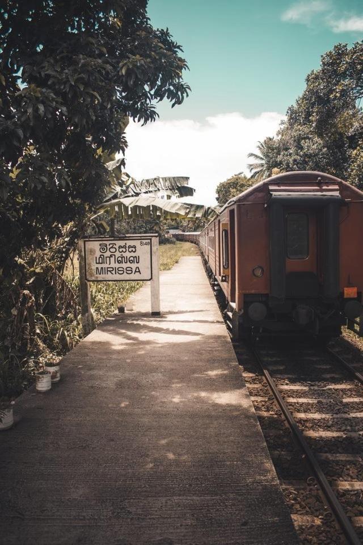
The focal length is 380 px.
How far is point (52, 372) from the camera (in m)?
4.906
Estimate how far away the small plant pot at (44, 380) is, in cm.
469.5
